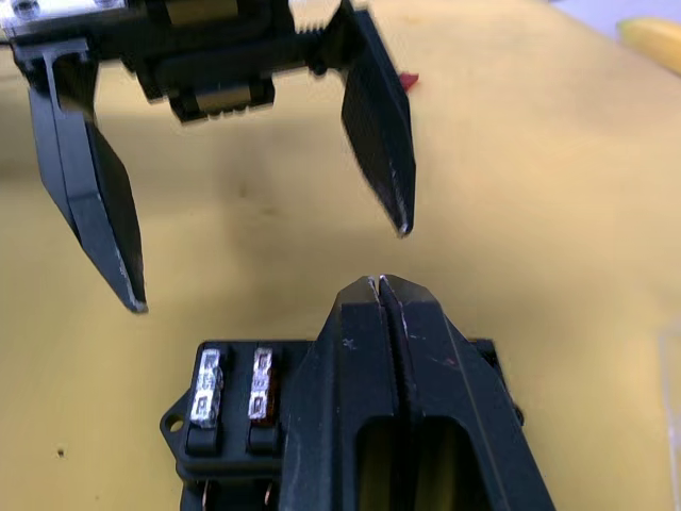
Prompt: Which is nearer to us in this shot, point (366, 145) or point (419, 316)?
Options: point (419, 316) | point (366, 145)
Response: point (419, 316)

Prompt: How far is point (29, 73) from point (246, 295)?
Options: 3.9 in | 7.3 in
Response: 3.9 in

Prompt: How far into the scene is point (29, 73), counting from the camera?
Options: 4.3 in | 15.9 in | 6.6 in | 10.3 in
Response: 4.3 in

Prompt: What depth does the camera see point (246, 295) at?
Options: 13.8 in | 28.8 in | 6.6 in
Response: 6.6 in

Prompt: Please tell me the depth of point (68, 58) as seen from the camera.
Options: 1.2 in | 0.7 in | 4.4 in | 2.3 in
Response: 4.4 in

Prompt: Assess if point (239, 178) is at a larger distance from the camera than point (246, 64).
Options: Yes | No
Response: Yes

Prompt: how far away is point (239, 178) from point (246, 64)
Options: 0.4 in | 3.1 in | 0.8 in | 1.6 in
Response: 3.1 in

